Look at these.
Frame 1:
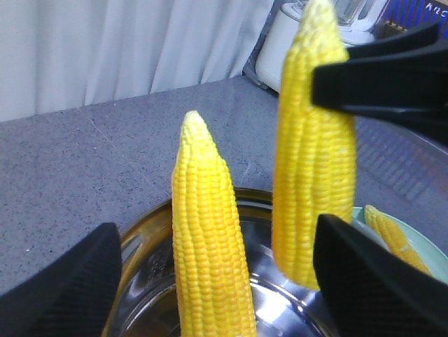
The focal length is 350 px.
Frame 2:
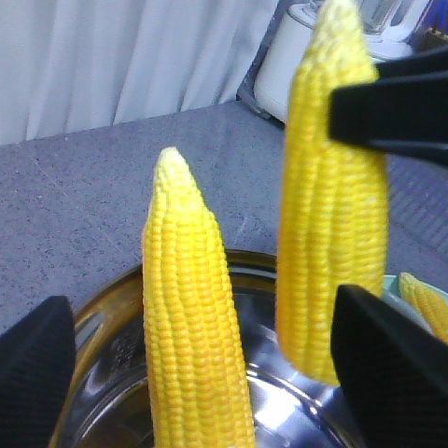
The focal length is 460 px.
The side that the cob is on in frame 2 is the right.
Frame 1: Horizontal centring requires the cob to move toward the left.
